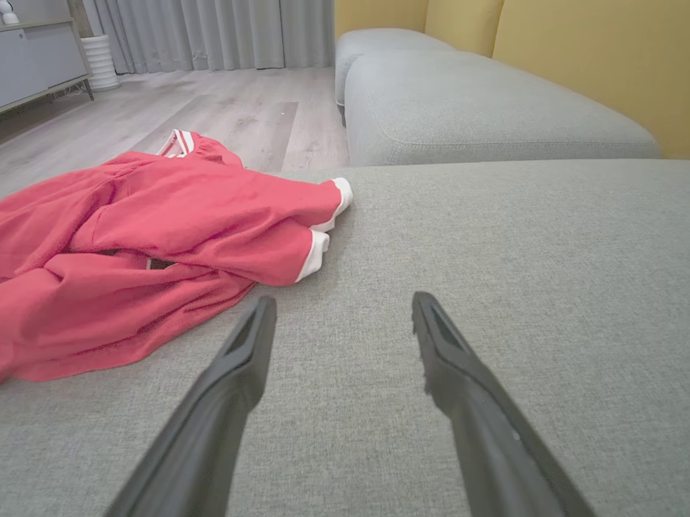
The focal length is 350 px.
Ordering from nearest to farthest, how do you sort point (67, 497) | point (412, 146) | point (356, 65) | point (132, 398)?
point (67, 497) < point (132, 398) < point (412, 146) < point (356, 65)

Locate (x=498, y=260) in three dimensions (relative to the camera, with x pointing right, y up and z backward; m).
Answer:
(0.115, -0.001, -0.263)

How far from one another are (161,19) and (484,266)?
4.072 metres

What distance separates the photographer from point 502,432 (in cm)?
6.1

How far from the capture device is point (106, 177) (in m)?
0.269

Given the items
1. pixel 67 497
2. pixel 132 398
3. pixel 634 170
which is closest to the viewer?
pixel 67 497

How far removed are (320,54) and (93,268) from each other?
378.3 cm

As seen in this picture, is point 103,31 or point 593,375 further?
point 103,31

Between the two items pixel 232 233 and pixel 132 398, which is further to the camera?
pixel 232 233

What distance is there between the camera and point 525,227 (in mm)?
297

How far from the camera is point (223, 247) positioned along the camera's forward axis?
21.8cm

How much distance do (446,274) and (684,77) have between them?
794mm

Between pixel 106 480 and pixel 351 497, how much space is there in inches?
4.55

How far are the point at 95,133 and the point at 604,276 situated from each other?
90.57 inches

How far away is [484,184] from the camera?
0.375 meters

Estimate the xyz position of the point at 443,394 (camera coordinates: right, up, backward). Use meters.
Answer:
(0.023, -0.032, -0.080)

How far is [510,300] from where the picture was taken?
0.231m

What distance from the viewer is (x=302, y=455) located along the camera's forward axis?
16.2cm

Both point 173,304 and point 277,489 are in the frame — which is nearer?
point 277,489

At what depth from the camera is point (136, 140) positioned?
1.739 metres

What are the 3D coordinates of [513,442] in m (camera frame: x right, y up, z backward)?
(0.029, -0.032, -0.059)

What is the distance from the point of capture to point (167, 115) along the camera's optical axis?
2114mm

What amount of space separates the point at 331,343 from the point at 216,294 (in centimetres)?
8.1
